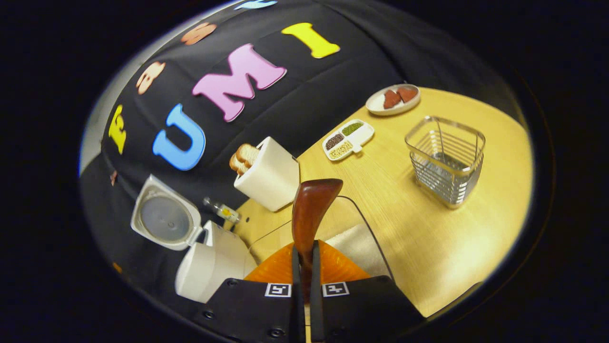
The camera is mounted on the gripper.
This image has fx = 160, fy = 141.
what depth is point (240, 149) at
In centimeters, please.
That's 38.8 cm.

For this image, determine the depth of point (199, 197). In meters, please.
Roughly 0.652 m from the viewpoint.

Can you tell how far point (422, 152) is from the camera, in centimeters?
It's about 14.5 cm away.

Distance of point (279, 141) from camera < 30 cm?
no

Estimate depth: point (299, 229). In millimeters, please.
The camera is 99 mm from point (299, 229).

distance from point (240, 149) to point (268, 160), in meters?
Straight line: 0.092 m.

